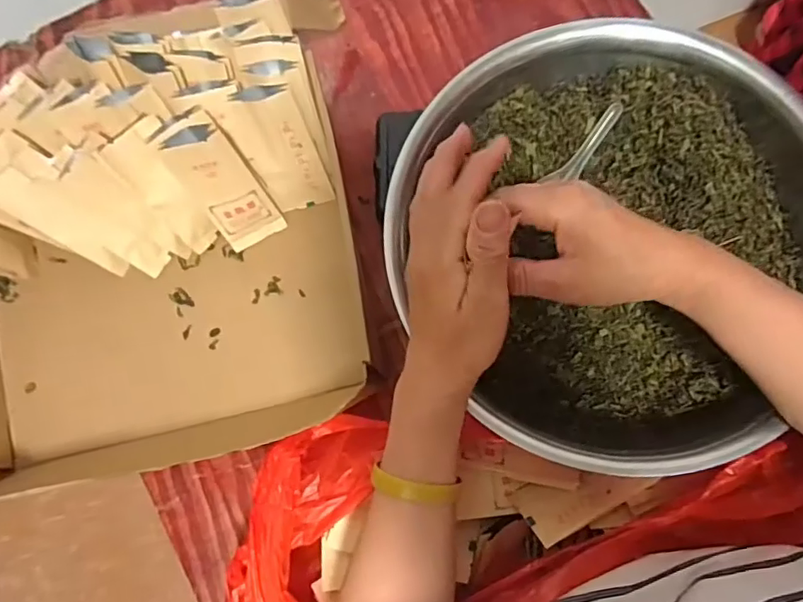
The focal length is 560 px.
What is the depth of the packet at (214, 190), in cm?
46.0
